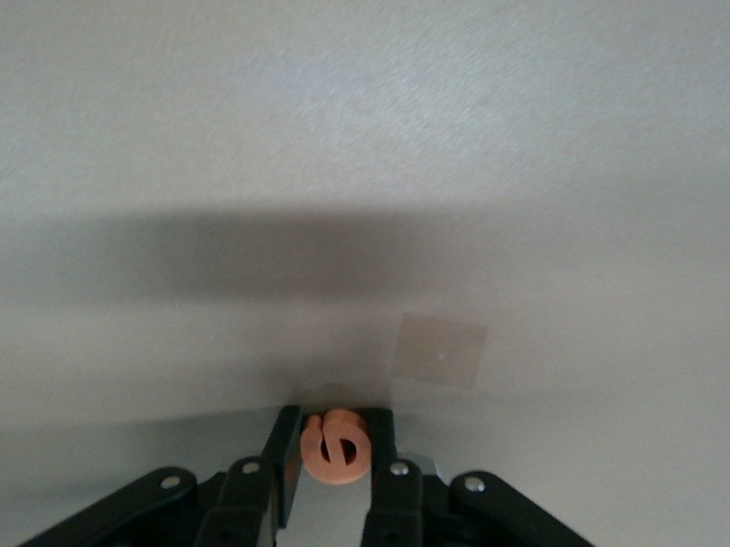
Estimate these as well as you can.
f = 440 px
Prompt: The point at (225, 282) is how far from the camera?
A) 23.4 centimeters
B) 9.4 centimeters
C) 14.8 centimeters
Response: C

Prompt: Give me the range from the camera to the point at (427, 103).
A) 24.6 centimeters
B) 13.8 centimeters
Response: B

Prompt: what depth is the point at (572, 225) at
A) 14.7 centimeters
B) 27.4 centimeters
Response: A

Prompt: In this picture, how far from the camera is the point at (665, 176)?
A) 5.6 centimeters
B) 9.0 centimeters
C) 14.4 centimeters
D) 3.5 centimeters
Response: C

Prompt: Now find how far the point at (572, 225) is from the point at (665, 176).
A) 1.9 centimeters
B) 3.4 centimeters
Response: B

Prompt: What's the camera's distance to the point at (307, 495)?
A) 16.5 centimeters
B) 10.3 centimeters
Response: A

